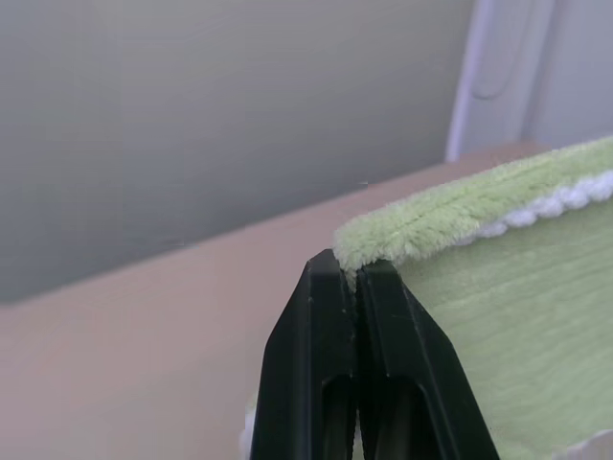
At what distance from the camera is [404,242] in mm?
87

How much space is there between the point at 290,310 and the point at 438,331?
0.091ft

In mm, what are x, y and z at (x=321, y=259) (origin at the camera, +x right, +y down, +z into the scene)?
(3, 6, 84)

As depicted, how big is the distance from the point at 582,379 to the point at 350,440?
0.12 m

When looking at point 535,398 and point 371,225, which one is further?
point 535,398

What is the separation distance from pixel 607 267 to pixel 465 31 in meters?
0.89

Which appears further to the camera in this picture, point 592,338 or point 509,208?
point 592,338

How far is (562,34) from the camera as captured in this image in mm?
804

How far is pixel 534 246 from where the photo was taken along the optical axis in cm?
11.8

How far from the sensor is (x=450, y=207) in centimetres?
9.1

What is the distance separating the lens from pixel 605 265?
12.7 centimetres

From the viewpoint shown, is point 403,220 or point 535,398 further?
point 535,398

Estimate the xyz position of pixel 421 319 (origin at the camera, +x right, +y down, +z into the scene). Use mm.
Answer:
(21, 16, 70)

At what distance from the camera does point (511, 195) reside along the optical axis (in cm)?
9.5

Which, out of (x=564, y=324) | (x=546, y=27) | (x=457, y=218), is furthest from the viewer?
(x=546, y=27)

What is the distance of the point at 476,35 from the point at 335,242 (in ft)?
3.13

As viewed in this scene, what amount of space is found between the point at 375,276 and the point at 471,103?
1.00m

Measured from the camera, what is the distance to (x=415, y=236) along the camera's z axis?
87mm

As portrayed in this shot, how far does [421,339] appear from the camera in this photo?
6.5cm

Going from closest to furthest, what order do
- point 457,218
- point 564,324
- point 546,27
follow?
1. point 457,218
2. point 564,324
3. point 546,27

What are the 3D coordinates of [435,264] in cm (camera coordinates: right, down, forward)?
(3.6, 0.9, 10.6)

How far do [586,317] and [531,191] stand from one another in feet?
0.21

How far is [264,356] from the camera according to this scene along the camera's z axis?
0.07 m
